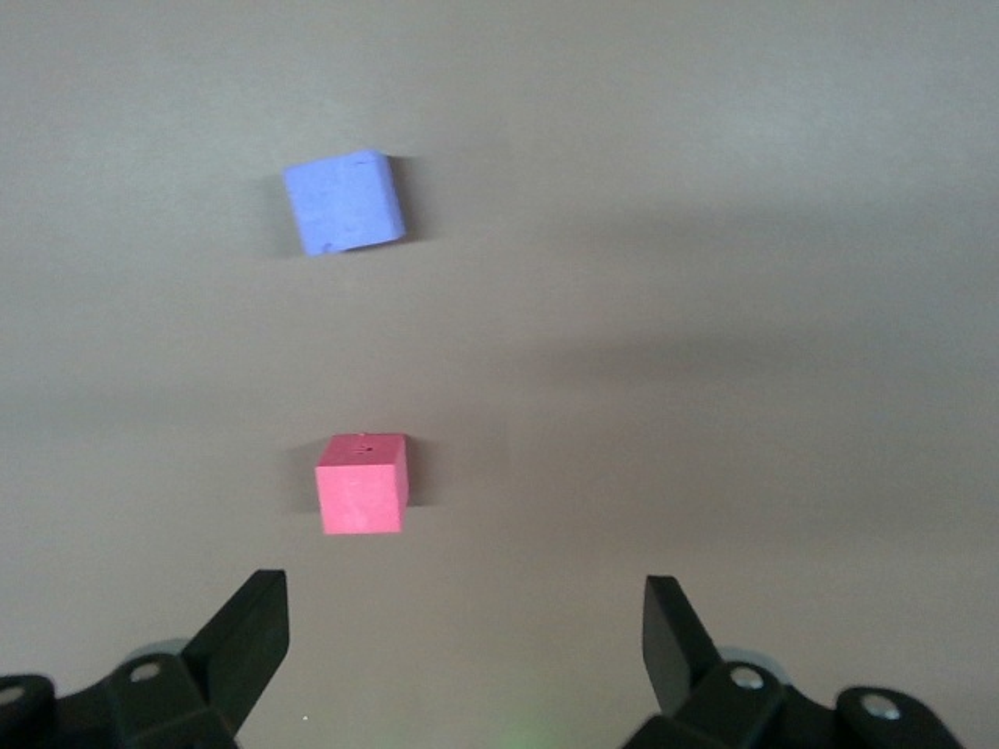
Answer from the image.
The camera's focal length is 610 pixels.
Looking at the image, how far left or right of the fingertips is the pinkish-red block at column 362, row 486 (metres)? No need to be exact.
Maybe 0.10 metres left.

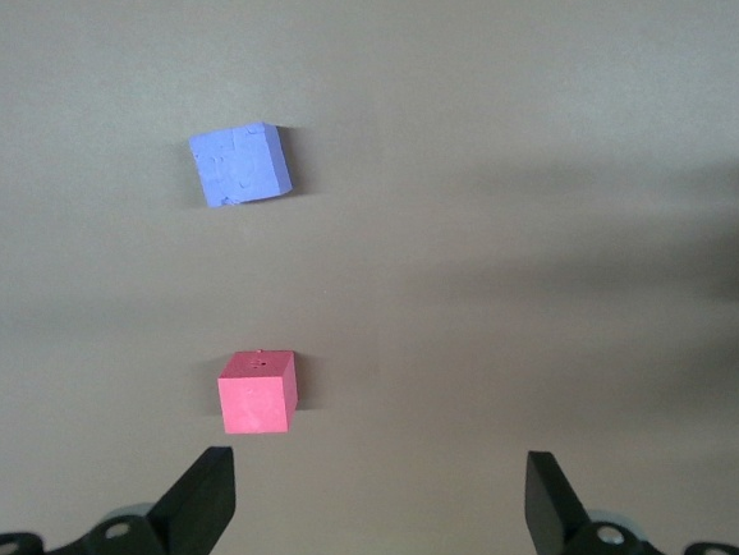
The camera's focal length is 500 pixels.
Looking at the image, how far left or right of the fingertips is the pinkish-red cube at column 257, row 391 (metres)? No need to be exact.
Maybe 0.13 metres left.

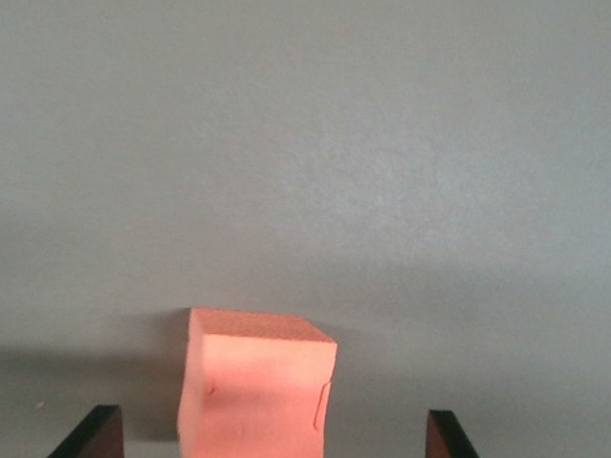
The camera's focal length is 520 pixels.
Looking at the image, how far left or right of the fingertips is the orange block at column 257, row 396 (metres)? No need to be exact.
Maybe 0.01 metres left.

